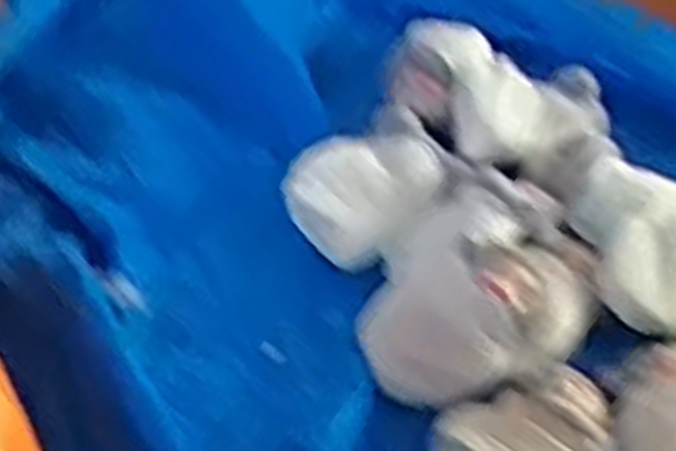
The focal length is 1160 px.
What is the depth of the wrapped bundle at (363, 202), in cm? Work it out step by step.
Endpoints: (427, 141), (323, 257)
Real size ≈ 16.8 cm
Size in pixels = sqrt((427 - 323)^2 + (257 - 141)^2) = 156 px
Distance from the camera = focal length * real size / size in pixels = 1160 * 16.8 / 156 = 124.9 cm
